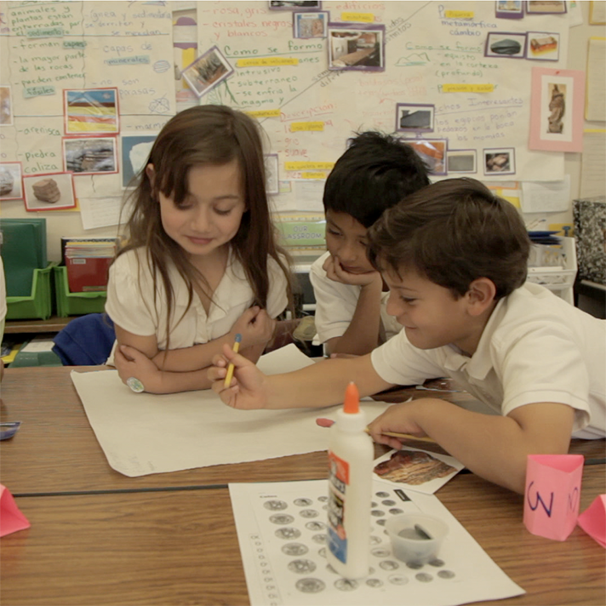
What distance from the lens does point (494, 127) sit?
2.79 metres

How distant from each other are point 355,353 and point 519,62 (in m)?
1.88

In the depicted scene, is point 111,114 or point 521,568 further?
point 111,114

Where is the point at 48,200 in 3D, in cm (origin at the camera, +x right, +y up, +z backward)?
(-99, 40, -255)

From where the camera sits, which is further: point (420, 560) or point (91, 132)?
point (91, 132)

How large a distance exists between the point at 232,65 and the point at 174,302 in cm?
165

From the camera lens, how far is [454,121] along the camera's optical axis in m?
2.77

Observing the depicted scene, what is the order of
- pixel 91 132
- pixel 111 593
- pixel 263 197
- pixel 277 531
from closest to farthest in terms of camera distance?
pixel 111 593 → pixel 277 531 → pixel 263 197 → pixel 91 132

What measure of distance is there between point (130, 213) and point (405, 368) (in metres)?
0.62

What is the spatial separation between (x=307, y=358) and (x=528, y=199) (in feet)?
6.11

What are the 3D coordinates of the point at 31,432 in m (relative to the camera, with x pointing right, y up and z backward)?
(-0.41, -0.19, -0.98)

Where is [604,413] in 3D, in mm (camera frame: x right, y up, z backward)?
(440, -161, -956)

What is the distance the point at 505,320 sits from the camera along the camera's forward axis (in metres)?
0.92

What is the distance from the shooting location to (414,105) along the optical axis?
2.73 metres

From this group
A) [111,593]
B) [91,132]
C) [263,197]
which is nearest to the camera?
[111,593]

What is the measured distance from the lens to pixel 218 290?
1.30m

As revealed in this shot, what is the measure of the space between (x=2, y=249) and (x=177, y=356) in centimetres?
138

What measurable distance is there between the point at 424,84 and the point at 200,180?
187 cm

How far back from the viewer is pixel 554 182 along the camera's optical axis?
2.87m

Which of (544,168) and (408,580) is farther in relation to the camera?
(544,168)

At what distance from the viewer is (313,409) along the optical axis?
1083 millimetres

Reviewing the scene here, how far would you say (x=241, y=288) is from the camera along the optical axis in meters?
1.31

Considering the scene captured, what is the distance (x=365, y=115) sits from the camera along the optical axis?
8.88ft
